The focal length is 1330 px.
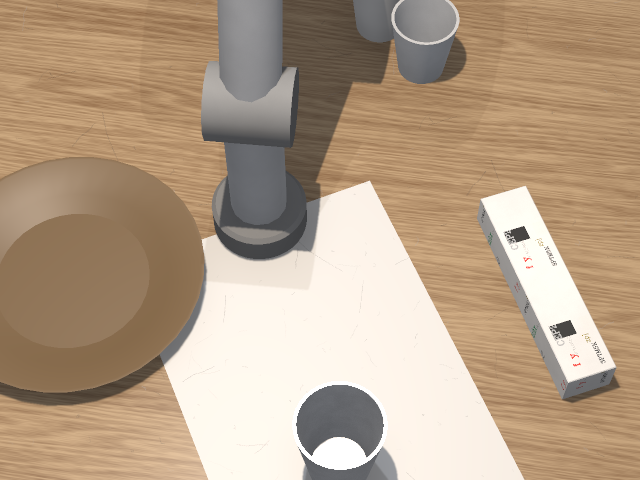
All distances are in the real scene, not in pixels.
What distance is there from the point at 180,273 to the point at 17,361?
0.546 ft

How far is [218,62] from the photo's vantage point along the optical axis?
1.10 metres

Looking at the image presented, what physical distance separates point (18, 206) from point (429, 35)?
1.467 ft

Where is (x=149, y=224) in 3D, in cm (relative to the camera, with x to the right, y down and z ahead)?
(-16.2, -1.5, 126.2)

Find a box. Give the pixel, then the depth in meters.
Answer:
(545, 293), 1.192 meters

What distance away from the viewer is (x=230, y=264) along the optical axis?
1.25 meters

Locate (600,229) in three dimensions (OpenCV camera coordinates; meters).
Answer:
(0.268, -0.010, 1.268)

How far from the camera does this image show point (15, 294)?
48.42 inches

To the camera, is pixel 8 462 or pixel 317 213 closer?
pixel 8 462

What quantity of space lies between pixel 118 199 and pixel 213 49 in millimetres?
209

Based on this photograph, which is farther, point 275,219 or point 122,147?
point 122,147

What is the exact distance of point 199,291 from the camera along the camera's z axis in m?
1.21

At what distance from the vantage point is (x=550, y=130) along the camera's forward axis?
132.8 centimetres

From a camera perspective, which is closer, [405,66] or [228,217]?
[228,217]

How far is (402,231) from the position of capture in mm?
1268

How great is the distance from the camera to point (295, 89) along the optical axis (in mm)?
1105

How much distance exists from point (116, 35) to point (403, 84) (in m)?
0.30

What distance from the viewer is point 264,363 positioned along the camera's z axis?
1197 mm
